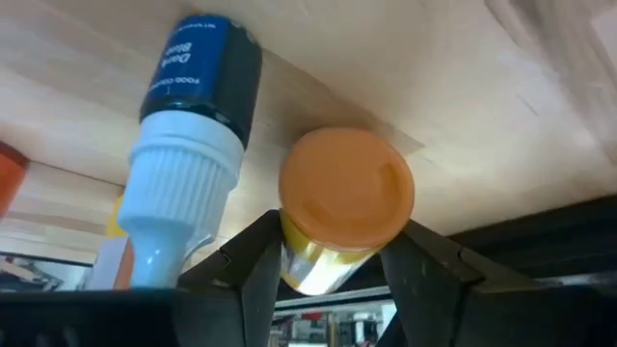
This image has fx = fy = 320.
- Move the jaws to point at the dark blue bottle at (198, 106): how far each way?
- Left by 1.1 in, up by 1.9 in
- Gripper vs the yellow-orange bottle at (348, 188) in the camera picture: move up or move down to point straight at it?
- Up
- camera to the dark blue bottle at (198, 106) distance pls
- About 2.0 in
